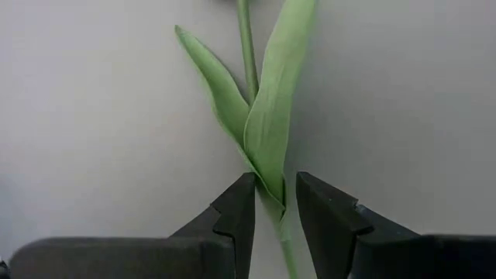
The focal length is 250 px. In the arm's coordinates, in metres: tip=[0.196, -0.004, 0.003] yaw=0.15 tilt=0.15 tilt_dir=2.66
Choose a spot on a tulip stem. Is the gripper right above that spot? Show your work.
Tulip stem: pixel (273, 208)
Where the gripper would land: (273, 180)
Gap right in the image: about -0.001 m
Gap up in the image: about -0.018 m
Image right, in the arm's axes = (cos(yaw), sin(yaw)) = (cos(0.15), sin(0.15)) = (0.989, 0.149)
Image up, in the arm's axes = (-sin(yaw), cos(yaw)) = (-0.149, 0.989)
Move = gap right * image right + gap up * image up = -0.001 * (0.989, 0.149) + (-0.018) * (-0.149, 0.989) = (0.002, -0.018) m
New position = tip + move = (0.196, -0.004) + (0.002, -0.018) = (0.198, -0.022) m
Length of the move = sqrt(0.002^2 + (-0.018)^2) = 0.018 m
Lined up (within 0.02 m)? 0.018 < 0.02, so yes
